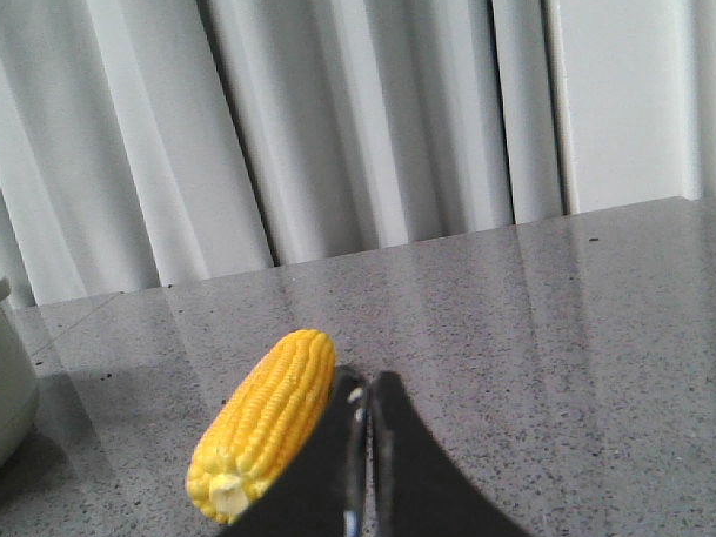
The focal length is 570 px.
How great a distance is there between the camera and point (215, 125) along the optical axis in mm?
674

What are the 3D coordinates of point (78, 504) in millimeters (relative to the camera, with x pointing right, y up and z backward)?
(-154, -130, -325)

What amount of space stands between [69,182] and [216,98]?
214 mm

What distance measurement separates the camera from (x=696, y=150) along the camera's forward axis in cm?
61.1

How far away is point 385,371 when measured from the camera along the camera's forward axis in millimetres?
401

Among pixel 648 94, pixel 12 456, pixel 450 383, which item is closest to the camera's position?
pixel 450 383

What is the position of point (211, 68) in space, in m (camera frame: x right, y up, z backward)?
(-0.169, 0.231, -0.665)

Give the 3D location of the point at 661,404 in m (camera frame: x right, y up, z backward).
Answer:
(0.156, -0.070, -0.297)

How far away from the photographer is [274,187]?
2.295 ft

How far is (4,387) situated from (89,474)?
76 millimetres

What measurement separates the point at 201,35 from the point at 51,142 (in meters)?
0.224

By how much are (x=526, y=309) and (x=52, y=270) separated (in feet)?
2.028

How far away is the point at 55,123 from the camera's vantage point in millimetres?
695

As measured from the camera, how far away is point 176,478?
32.7 centimetres

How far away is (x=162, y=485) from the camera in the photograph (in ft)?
1.064

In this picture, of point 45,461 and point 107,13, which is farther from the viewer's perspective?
point 107,13

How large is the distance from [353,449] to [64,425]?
1.327ft

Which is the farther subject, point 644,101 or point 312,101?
point 312,101

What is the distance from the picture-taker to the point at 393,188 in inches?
26.95

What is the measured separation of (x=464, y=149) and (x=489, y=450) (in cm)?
44.8

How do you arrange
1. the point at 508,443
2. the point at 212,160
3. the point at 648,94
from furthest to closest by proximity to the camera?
the point at 212,160
the point at 648,94
the point at 508,443

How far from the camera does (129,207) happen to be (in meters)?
0.740

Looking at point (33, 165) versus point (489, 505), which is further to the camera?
point (33, 165)
